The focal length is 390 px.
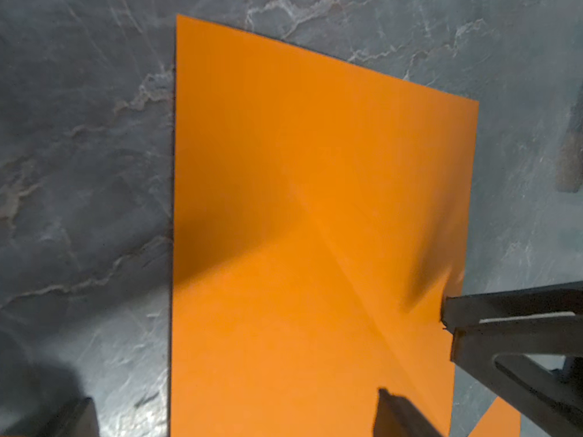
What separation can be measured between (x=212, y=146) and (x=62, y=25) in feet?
0.15

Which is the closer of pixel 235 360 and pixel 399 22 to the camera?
pixel 235 360

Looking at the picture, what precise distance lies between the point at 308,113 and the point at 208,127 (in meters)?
0.04

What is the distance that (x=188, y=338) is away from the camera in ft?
0.37

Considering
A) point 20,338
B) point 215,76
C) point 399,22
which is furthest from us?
point 399,22

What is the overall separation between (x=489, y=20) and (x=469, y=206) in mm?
98

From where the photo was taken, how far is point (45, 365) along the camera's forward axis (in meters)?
0.08

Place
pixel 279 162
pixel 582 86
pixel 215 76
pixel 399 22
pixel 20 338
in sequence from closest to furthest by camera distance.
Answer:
pixel 20 338
pixel 215 76
pixel 279 162
pixel 399 22
pixel 582 86

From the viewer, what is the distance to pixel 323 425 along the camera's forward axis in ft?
0.55

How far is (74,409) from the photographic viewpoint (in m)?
0.08

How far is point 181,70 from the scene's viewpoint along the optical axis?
3.97 inches

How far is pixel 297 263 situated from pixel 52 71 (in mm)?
97

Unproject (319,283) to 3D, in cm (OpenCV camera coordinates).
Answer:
(0.9, 2.3, 15.4)

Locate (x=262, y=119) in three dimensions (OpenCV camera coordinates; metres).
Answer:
(-0.010, -0.030, 0.123)

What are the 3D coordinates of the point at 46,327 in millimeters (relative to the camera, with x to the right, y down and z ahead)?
(-58, 24, 84)

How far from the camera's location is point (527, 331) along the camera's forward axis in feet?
0.60

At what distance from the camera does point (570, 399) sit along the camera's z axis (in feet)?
0.63

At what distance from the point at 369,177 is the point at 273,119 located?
59 mm

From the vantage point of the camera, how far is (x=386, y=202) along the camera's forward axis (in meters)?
0.18

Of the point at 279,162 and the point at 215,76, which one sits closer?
the point at 215,76

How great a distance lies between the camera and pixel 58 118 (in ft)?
0.26

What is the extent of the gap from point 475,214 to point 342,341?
0.423 ft

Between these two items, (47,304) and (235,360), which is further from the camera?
(235,360)
